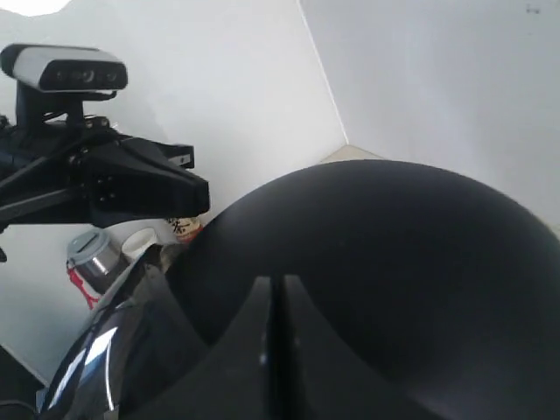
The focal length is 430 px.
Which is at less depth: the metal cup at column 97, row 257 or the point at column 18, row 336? The metal cup at column 97, row 257
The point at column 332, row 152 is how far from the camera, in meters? 1.093 m
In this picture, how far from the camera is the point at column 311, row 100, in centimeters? 102.3 cm
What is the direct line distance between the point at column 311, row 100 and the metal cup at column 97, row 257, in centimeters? 62.4 cm
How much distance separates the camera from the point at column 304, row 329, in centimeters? 8.8 cm
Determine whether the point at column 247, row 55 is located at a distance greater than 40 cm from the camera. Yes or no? Yes
